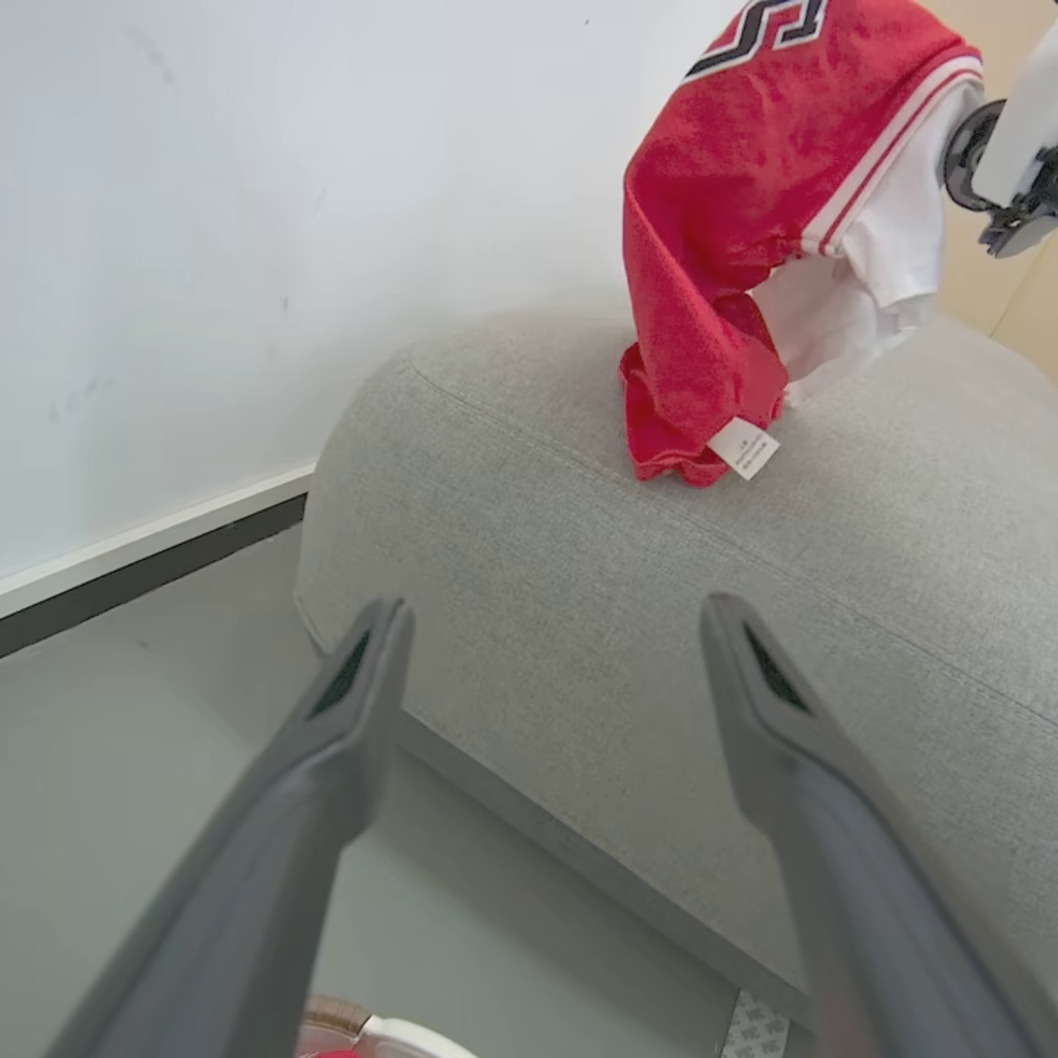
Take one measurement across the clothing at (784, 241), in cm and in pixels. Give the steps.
Physical span ≈ 14.6 cm
Edge pixels: (624, 204), (935, 276)
Span in the image = √((935 - 624)² + (276 - 204)²) = 319 px
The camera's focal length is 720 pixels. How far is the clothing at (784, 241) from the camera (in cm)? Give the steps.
Distance = focal length × physical span / span in the image = 720 × 14.6 / 319 = 33.0 cm
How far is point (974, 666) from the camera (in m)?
0.349
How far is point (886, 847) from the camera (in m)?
0.067
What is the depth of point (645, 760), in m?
0.407
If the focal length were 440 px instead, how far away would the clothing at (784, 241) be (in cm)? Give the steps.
Distance = focal length × physical span / span in the image = 440 × 14.6 / 319 = 20.1 cm
